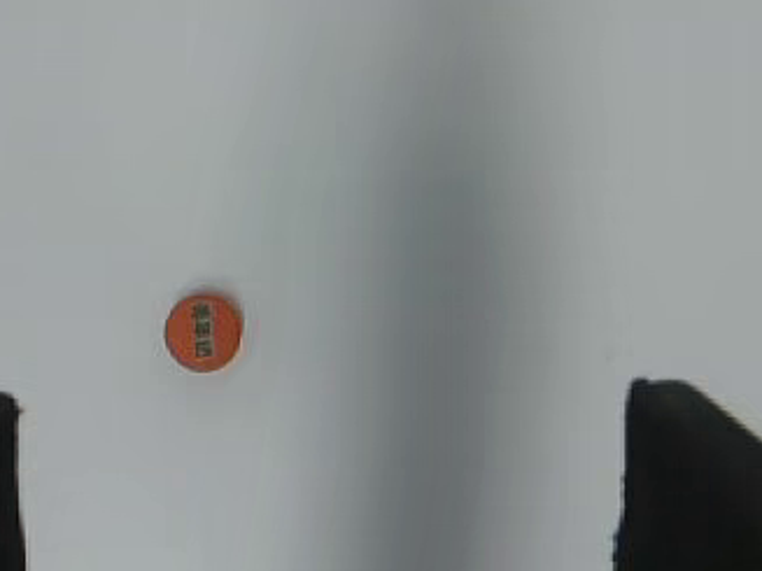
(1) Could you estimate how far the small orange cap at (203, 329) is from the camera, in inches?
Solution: In camera coordinates, the small orange cap at (203, 329) has a depth of 16.9 in.
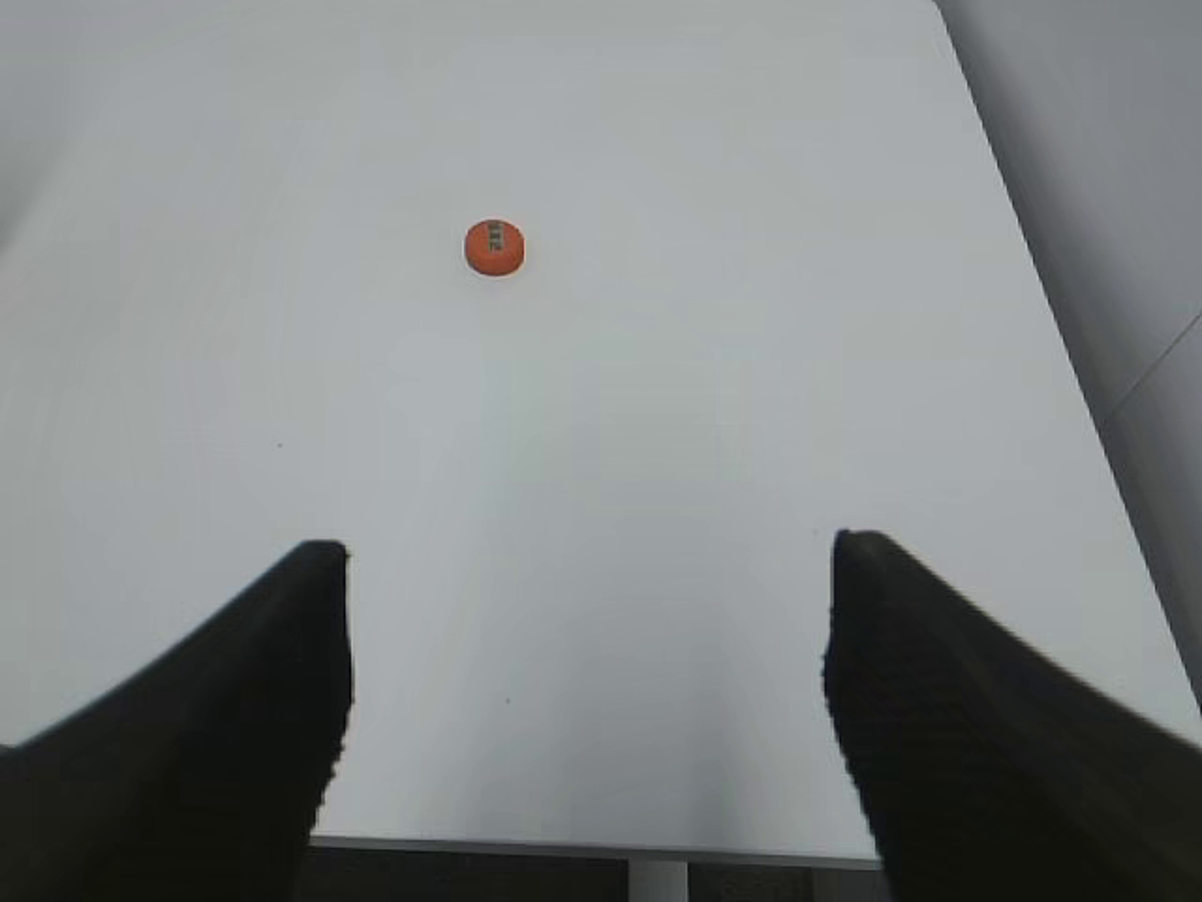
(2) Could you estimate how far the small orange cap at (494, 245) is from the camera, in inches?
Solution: In camera coordinates, the small orange cap at (494, 245) has a depth of 17.5 in.
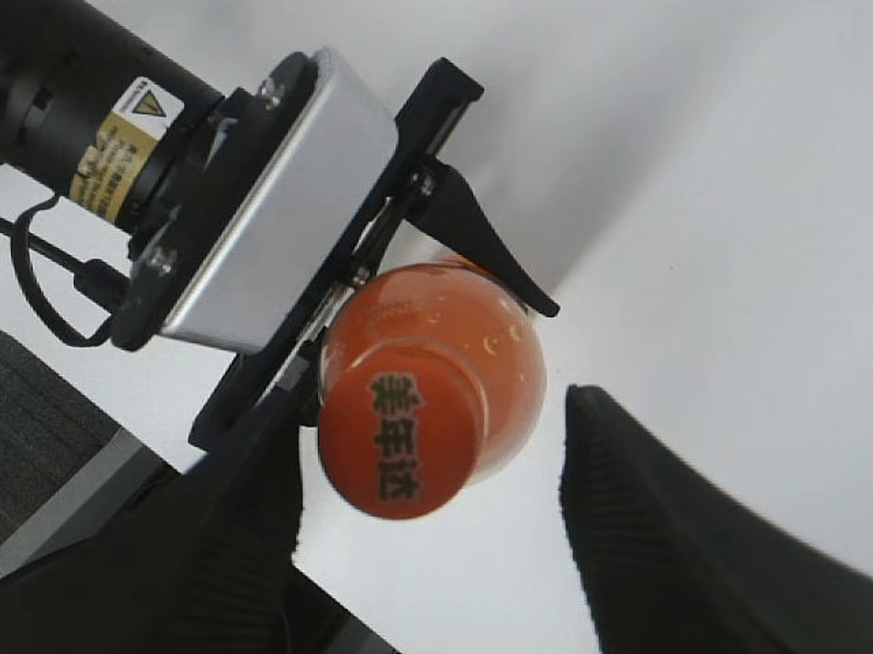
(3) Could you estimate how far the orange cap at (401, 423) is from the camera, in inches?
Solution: In camera coordinates, the orange cap at (401, 423) has a depth of 4.5 in.
